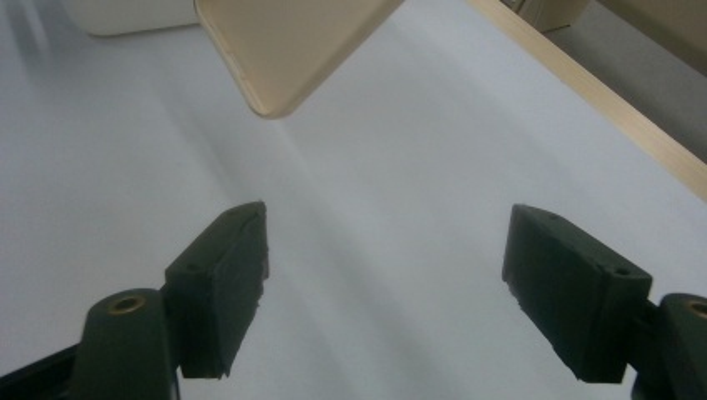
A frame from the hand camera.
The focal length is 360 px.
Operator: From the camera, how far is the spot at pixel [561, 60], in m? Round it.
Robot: The depth of the spot at pixel [561, 60] is 0.42 metres.
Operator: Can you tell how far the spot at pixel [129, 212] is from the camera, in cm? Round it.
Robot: The estimated depth of the spot at pixel [129, 212] from the camera is 20 centimetres.
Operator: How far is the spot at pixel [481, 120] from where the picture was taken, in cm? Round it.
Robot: The spot at pixel [481, 120] lies at roughly 30 centimetres from the camera.
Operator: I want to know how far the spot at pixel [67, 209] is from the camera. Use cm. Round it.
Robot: The distance from the camera to the spot at pixel [67, 209] is 20 centimetres.
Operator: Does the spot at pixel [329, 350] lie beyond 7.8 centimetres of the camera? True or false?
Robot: true
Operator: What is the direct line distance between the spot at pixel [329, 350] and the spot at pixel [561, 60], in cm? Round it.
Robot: Measured point to point, the spot at pixel [329, 350] and the spot at pixel [561, 60] are 43 centimetres apart.
